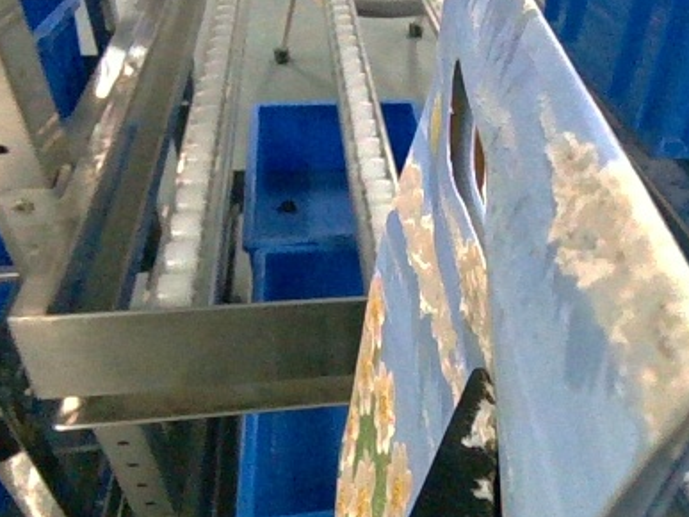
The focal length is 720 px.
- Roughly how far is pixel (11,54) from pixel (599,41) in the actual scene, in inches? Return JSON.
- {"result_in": 20.1}
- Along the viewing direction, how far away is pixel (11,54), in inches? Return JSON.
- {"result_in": 18.0}
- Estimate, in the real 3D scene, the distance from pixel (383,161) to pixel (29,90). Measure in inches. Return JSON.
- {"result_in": 11.5}
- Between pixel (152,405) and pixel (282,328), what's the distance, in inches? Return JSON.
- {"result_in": 4.4}
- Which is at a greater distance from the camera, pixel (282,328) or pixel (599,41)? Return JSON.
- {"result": "pixel (599,41)"}
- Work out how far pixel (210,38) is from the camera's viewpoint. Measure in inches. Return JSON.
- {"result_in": 34.8}
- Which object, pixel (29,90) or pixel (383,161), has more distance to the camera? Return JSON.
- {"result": "pixel (383,161)"}
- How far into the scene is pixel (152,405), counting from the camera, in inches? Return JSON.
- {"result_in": 20.0}
